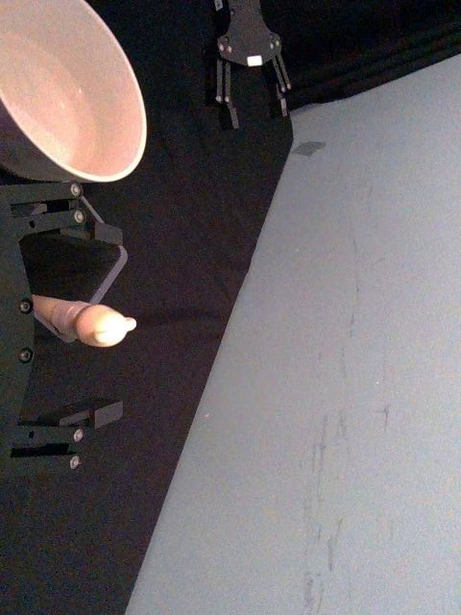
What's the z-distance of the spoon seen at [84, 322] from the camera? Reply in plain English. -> From the viewpoint of this photo, the spoon seen at [84, 322] is 15.3 centimeters away.
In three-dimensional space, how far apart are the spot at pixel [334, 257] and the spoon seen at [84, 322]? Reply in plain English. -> Straight-line distance, the spot at pixel [334, 257] to the spoon seen at [84, 322]: 45.8 centimeters.
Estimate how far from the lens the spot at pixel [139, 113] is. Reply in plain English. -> The spot at pixel [139, 113] lies at roughly 31.0 centimeters from the camera.
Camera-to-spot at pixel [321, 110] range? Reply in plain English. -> The image puts the spot at pixel [321, 110] at a depth of 91.2 centimeters.
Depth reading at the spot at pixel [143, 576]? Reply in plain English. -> The range from the camera to the spot at pixel [143, 576] is 36.7 centimeters.
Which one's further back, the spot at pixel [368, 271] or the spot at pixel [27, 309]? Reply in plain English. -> Of the spot at pixel [368, 271] and the spot at pixel [27, 309], the camera is farther from the spot at pixel [368, 271].
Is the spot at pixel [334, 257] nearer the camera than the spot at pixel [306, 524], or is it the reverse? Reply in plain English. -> Between the spot at pixel [334, 257] and the spot at pixel [306, 524], the one more in the foreground is the spot at pixel [306, 524].
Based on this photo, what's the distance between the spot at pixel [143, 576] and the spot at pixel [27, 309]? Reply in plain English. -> The spot at pixel [143, 576] and the spot at pixel [27, 309] sit about 37.7 centimeters from each other.
